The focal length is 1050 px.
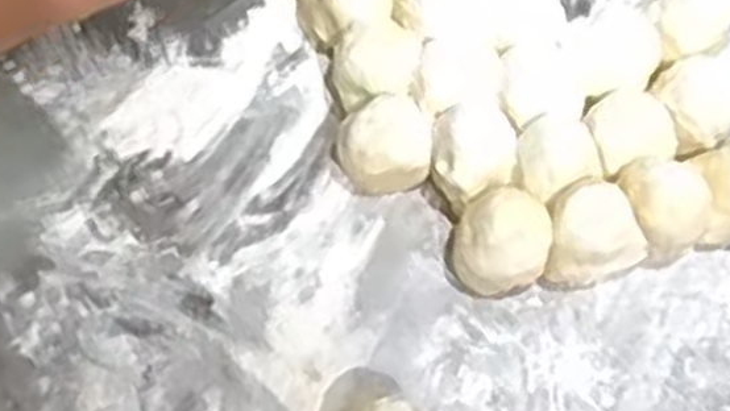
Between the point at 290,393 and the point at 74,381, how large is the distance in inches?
4.93

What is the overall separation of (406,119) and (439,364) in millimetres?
145

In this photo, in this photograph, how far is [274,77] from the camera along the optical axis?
2.216 ft

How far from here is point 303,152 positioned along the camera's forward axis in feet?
2.162

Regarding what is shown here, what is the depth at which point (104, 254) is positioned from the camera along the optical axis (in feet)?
2.062

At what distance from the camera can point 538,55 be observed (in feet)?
2.144

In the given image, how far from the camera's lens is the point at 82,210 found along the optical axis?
637mm

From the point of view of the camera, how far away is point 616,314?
2.076ft

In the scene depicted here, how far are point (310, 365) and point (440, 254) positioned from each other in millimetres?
106

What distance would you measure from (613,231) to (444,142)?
0.358 feet

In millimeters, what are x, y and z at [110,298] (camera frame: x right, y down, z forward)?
(-152, 56, 621)

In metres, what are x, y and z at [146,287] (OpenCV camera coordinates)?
(-0.131, 0.049, 0.624)

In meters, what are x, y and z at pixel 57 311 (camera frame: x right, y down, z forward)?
(-0.182, 0.063, 0.616)

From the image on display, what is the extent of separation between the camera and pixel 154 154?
2.133 ft

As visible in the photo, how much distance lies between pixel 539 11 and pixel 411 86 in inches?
4.25

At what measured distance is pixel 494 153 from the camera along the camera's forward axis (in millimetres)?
616

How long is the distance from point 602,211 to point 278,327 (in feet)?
0.657

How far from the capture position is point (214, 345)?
0.612m
